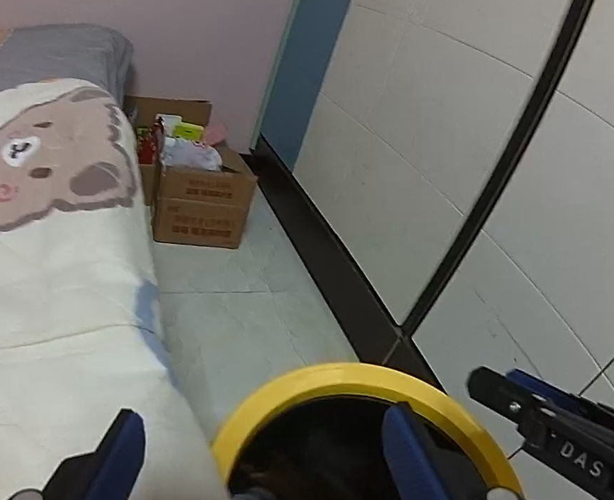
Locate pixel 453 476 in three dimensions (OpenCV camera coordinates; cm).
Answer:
(3.3, 4.8, 8.2)

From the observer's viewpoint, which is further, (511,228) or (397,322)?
(397,322)

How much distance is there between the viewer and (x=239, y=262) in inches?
52.82

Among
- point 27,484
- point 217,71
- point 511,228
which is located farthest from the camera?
point 217,71

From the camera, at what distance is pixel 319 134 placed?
53.34 inches

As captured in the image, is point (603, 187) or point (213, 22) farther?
point (213, 22)

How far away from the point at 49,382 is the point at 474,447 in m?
0.337

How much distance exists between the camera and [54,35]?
103.9 centimetres

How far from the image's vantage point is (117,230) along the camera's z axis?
0.285 metres

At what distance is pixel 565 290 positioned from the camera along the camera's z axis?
2.129ft

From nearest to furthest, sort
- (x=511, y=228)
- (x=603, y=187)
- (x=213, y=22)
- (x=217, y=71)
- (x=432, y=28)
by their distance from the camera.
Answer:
(x=603, y=187)
(x=511, y=228)
(x=432, y=28)
(x=213, y=22)
(x=217, y=71)

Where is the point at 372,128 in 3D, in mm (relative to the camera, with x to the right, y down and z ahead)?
(177, -324, 1117)

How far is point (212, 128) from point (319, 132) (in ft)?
1.793

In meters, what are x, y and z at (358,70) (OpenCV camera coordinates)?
(0.154, -0.513, 1.165)

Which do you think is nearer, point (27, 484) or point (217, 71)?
point (27, 484)

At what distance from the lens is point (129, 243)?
0.932 ft

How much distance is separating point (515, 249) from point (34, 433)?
782 mm

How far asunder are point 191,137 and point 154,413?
1499 mm

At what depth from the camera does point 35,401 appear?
0.188 m

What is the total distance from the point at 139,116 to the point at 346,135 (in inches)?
31.88

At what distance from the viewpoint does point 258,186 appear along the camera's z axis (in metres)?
1.783

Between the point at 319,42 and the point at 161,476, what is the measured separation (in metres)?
1.422

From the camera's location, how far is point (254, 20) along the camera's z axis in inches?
58.92
